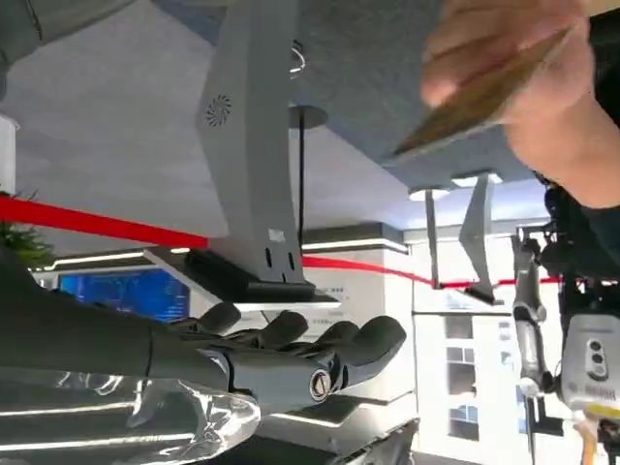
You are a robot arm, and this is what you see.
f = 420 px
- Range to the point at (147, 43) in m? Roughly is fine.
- Approx. 1.6 m
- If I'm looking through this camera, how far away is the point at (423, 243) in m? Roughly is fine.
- Approx. 5.6 m
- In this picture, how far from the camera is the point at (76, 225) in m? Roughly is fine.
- Approx. 1.0 m
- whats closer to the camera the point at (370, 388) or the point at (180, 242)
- The point at (180, 242)
